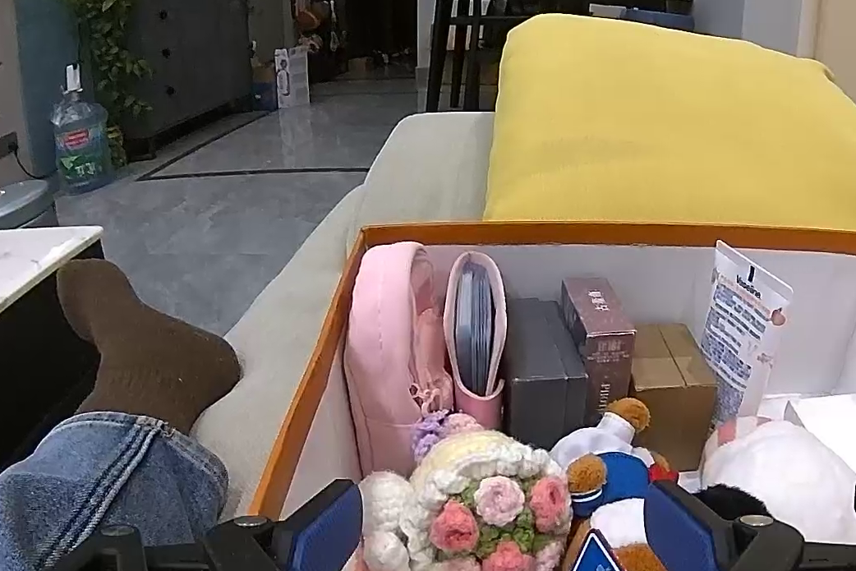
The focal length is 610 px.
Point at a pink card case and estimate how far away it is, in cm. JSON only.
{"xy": [474, 325], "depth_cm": 25.9}
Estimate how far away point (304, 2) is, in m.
4.225
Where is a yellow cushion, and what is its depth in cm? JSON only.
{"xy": [683, 127], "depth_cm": 48.2}
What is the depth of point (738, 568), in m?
0.082
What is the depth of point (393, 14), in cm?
467.2
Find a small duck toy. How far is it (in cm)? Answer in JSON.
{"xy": [603, 466], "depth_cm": 22.5}
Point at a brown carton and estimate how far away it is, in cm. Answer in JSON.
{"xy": [677, 375], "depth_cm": 29.0}
